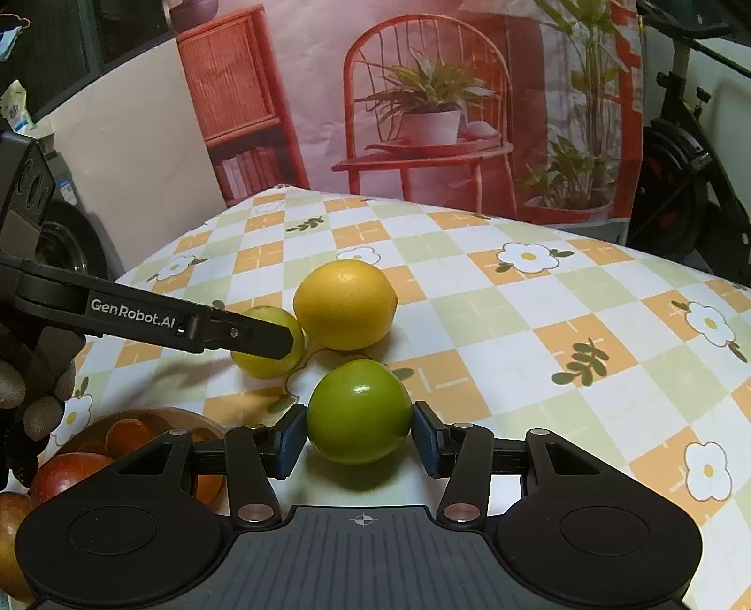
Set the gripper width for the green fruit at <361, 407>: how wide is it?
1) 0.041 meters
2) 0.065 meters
1
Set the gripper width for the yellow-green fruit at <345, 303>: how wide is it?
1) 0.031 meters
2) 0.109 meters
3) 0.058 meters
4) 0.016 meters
3
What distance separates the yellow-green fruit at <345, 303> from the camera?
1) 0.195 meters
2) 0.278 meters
1
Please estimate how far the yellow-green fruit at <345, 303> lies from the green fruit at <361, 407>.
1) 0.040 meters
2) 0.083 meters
2
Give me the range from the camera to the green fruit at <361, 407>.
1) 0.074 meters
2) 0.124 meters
2
